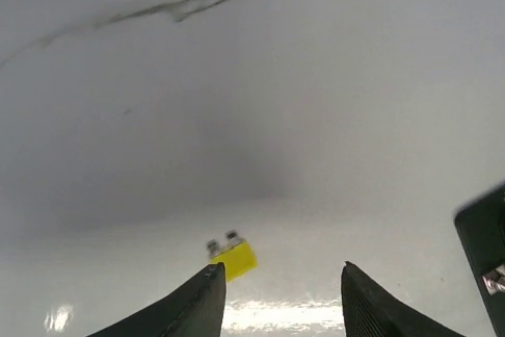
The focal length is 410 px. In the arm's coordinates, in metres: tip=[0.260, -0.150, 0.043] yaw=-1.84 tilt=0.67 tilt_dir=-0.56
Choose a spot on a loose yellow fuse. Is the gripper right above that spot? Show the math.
Loose yellow fuse: at (233, 257)
Where the gripper would land: (250, 240)
Gap right in the image ~ -0.007 m
Gap up in the image ~ -0.007 m
Image right, in the arm's axes = (cos(yaw), sin(yaw)) = (cos(-1.84), sin(-1.84)) = (-0.266, -0.964)
Image up, in the arm's axes = (-sin(yaw), cos(yaw)) = (0.964, -0.266)
Move = gap right * image right + gap up * image up = -0.007 * (-0.266, -0.964) + (-0.007) * (0.964, -0.266) = (-0.005, 0.009) m
Target = tip + move = (0.260, -0.150) + (-0.005, 0.009) = (0.255, -0.141) m
Distance to move = sqrt((-0.005)**2 + 0.009**2) = 0.010 m
Lined up (within 0.02 m)? 0.010 < 0.02, so yes
